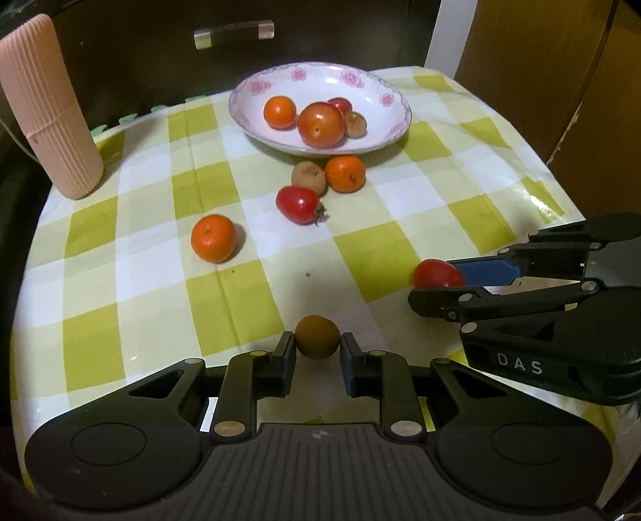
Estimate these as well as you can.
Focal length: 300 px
Tell me if the red tomato at pixel <298, 204> is nearer to the camera than 50 cm. (yes/no)
yes

Work out whether the small brown fruit at pixel <317, 336> or the metal handle at pixel <234, 34> is the more distant one. Tell me briefly.
It would be the metal handle.

How much is the distance from the surface at <244, 188> to the red tomato at pixel <298, 204>? Tell me briefly.
I get 6.1 cm.

Can you tell how far the surface at <492, 173> is from the camera? Tell me briefly.
27.6 cm, roughly.

Is the surface at <485, 259> nearer the camera than the flowered white plate at pixel <384, 120>, or is it the reverse? Tell me briefly.
Going with the surface at <485, 259>.

Tell me if the surface at <132, 399> is farther away than the surface at <244, 188>. (yes/no)
no

